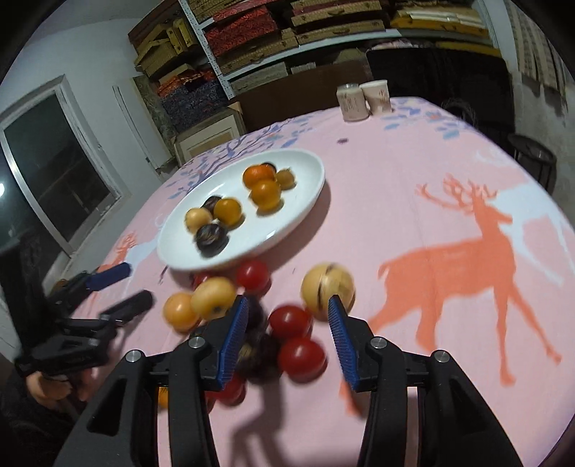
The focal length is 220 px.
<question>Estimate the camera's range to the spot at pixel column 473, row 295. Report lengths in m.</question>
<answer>About 0.121 meters.</answer>
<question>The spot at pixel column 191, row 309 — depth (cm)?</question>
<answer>Roughly 19.4 centimeters.</answer>
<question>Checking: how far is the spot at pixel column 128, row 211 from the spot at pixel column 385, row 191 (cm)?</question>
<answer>It's about 156.6 centimeters.</answer>
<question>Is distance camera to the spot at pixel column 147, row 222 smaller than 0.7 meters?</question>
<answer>yes</answer>
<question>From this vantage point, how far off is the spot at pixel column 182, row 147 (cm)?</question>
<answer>Looks like 145.6 centimeters.</answer>
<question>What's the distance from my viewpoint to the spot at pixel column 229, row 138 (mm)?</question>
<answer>The depth is 1350 millimeters.</answer>
